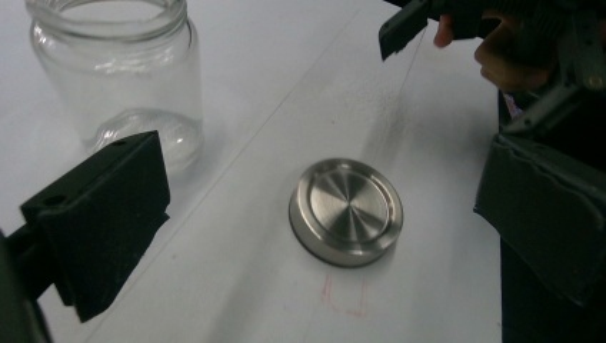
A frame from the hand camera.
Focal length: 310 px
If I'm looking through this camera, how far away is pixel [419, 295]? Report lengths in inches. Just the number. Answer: 7.4
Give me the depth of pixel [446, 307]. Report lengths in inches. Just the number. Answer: 7.3
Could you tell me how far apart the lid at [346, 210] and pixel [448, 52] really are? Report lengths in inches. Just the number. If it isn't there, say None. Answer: 12.7
